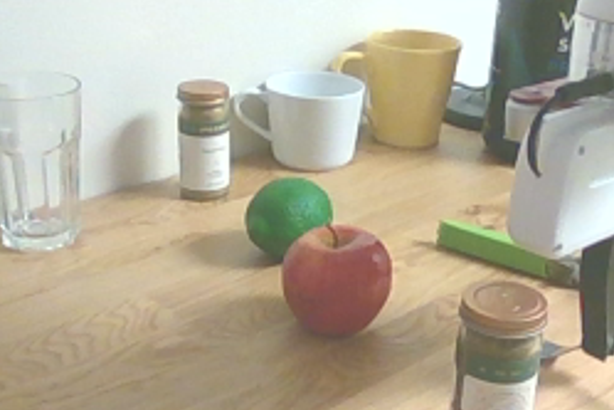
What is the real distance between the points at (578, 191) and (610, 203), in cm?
3.7
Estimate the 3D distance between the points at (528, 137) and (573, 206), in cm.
4.8
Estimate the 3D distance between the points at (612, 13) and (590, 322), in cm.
20.8
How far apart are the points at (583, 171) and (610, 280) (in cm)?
10.5
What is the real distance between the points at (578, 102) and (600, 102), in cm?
2.1
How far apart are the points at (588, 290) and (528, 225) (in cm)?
11.0
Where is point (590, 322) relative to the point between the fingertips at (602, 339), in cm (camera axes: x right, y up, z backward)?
-1.1, 1.2, 0.9
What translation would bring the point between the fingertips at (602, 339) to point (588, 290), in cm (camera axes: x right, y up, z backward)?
-1.5, 3.4, 2.0
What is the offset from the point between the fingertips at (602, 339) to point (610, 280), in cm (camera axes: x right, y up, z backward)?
-0.6, 4.1, 3.8
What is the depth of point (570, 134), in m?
0.521
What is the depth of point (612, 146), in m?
0.552
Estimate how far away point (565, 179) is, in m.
0.526
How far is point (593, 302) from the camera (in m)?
0.630
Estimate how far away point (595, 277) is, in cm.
61.9
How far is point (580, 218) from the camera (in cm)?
54.8
